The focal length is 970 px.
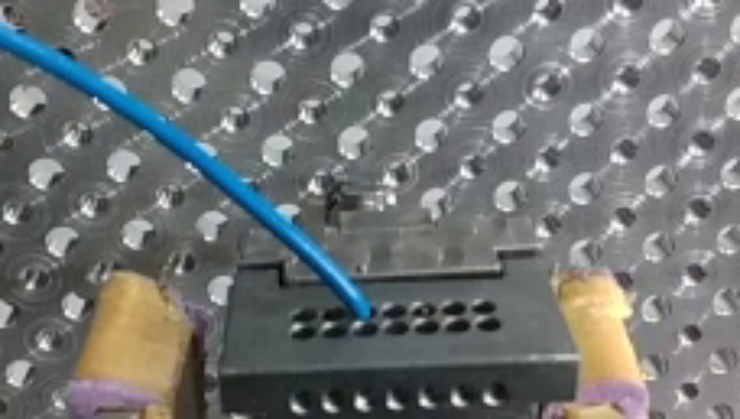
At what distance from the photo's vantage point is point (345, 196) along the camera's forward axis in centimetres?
27.4

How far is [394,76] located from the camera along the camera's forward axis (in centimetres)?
26.3

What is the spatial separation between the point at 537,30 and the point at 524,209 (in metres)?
0.05

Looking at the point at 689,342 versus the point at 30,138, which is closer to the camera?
the point at 30,138

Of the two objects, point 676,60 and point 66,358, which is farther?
point 66,358

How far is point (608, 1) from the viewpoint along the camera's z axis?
25.8cm

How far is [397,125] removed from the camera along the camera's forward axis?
0.27 meters

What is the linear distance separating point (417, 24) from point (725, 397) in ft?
0.54

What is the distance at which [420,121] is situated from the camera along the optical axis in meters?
0.27

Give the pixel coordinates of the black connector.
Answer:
[387, 345]

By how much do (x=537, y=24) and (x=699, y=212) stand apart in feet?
0.26

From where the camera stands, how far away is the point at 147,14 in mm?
250

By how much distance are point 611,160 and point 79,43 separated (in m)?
0.15

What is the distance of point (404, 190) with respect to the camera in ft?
0.92

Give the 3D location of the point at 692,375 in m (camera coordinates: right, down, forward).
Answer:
(0.103, 0.053, 0.317)

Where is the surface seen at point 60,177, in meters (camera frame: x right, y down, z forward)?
(-0.086, -0.009, 0.271)

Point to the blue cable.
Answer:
[63,73]

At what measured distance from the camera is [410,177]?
0.910 feet
